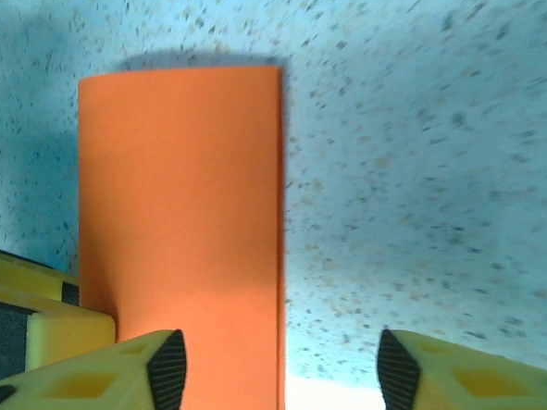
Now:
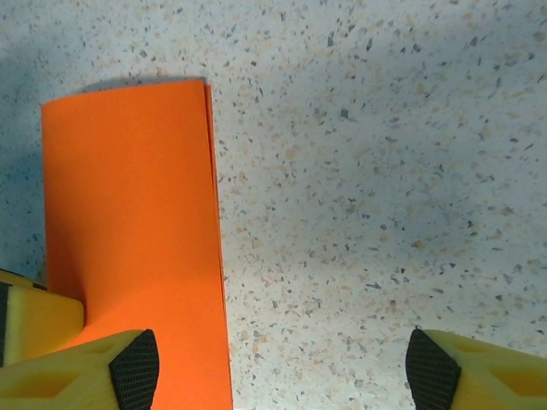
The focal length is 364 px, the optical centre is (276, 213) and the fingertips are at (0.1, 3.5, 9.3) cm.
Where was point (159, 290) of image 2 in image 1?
[205, 303]
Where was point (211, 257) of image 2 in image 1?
[269, 274]
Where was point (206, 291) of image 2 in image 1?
[259, 308]
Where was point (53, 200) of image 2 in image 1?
[86, 198]
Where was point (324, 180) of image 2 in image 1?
[423, 200]
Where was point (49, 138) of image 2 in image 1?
[86, 122]
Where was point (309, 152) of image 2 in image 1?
[406, 163]
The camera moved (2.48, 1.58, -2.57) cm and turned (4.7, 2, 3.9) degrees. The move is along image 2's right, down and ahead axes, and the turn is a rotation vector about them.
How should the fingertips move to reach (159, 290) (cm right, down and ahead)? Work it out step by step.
In image 1: (205, 303)
Lens distortion: small
Corrected for the turn = (205, 303) rotated by (-4.7, -2, -3.9) degrees = (197, 341)
Parallax in y = 341 - 290 = 51 px
Pixels from centre = 341 - 213 = 128 px
Depth = (focal length · move down - pixels from centre · move ahead) / parallax = (364 · 1.58 - 128 · (-2.57)) / 51 = (575.12 - (-328.96)) / 51 = 904.08 / 51 = 17.7 cm
Right of the camera = (x - centre x) · depth / focal length = (159 - 276) · 17.7 / 364 = -5.7 cm
Down from the camera = (y - centre y) · depth / focal length = (290 - 213) · 17.7 / 364 = 3.7 cm
From the fingertips = (right, down, depth) - fingertips = (-5.7, 3.7, 17.7) - (0.1, 3.5, 9.3) = (-5.8, 0.2, 8.4) cm
Would closing now pinch that exact spot? no
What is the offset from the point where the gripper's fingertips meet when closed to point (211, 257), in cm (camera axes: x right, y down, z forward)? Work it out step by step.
In image 1: (269, 274)
Lens distortion: small
Corrected for the turn = (269, 274) rotated by (-4.7, -2, -3.9) degrees = (261, 306)
Parallax in x = 261 - 211 = 50 px
Pixels from centre = 261 - 276 = -15 px
Depth = (focal length · move right - pixels from centre · move ahead) / parallax = (364 · 2.48 - (-15) · (-2.57)) / 50 = (902.72 - 38.55) / 50 = 864.17 / 50 = 17.3 cm
Right of the camera = (x - centre x) · depth / focal length = (211 - 276) · 17.3 / 364 = -3.1 cm
Down from the camera = (y - centre y) · depth / focal length = (257 - 213) · 17.3 / 364 = 2.1 cm
From the fingertips = (right, down, depth) - fingertips = (-3.1, 2.1, 17.3) - (0.1, 3.5, 9.3) = (-3.2, -1.4, 8.0) cm
Would closing now pinch that exact spot? no
